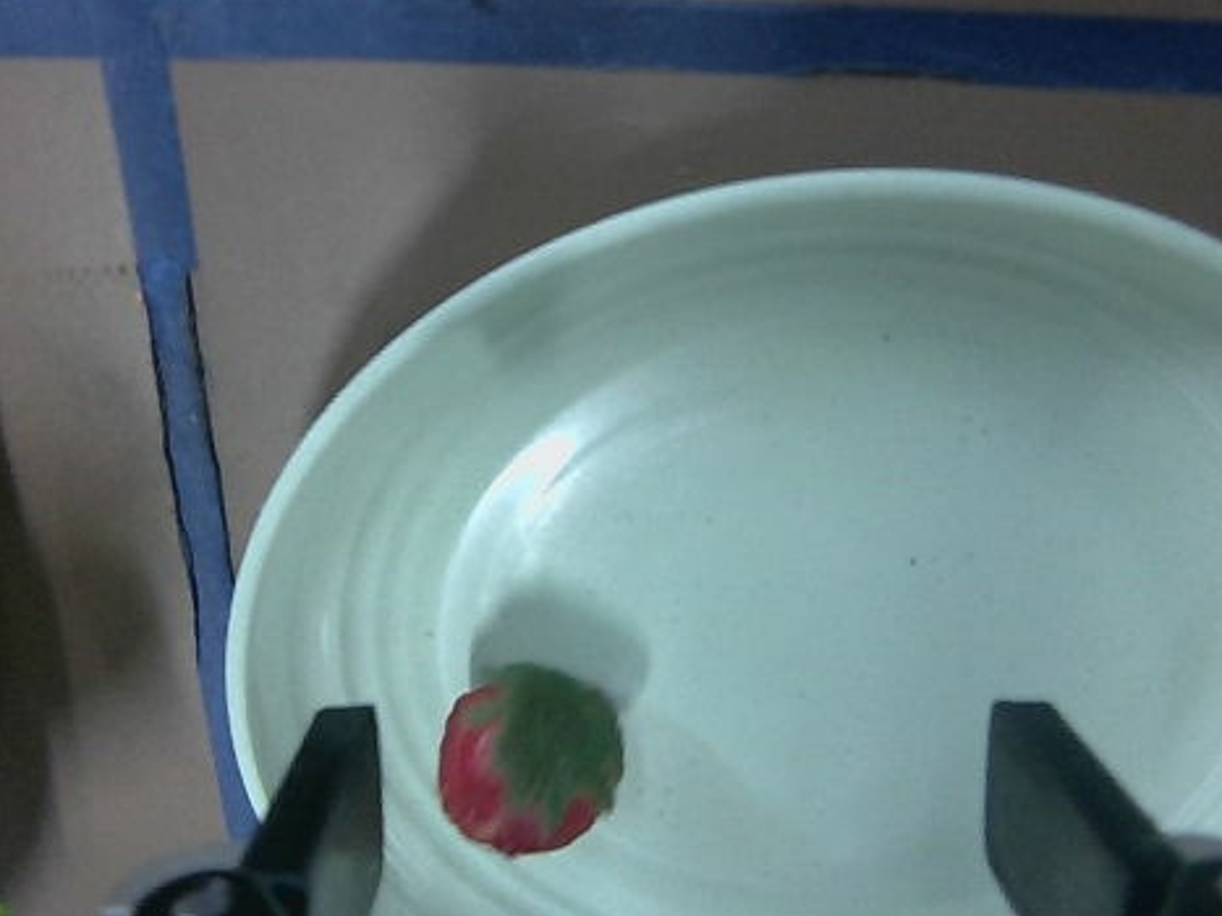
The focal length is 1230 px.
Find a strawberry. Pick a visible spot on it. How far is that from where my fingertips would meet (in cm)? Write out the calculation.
Where the fingertips would meet: at (684, 741), depth ≈ 15.9 cm
Strawberry: at (532, 741), depth ≈ 20.9 cm
Forward = object depth − fingertip depth = 20.9 − 15.9 = 5.0 cm
Right of the fingertips ≈ -2.2 cm
Down from the fingertips ≈ 1.2 cm
Distance = √(forward² + right² + down²) = √(5.0² + (-2.2)² + 1.2²) = 5.6 cm
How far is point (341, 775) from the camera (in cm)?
12.9
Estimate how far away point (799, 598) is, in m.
0.20
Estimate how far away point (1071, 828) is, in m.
0.12
